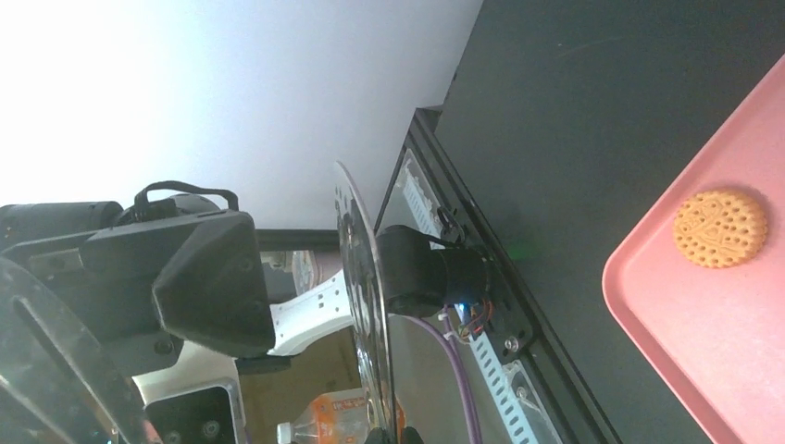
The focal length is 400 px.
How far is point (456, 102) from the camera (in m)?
0.54
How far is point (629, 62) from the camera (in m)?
0.30
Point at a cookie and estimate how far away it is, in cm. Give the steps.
Position in the image: (720, 226)
Endpoints: (720, 190), (720, 267)
Size in the image = 267 - 190 = 77 px
Actual size ≈ 4.6 cm
Distance from the camera = focal length * actual size / size in the image = 400 * 4.6 / 77 = 23.9 cm
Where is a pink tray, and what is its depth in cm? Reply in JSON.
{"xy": [699, 314], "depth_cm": 25.3}
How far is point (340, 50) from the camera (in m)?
0.56
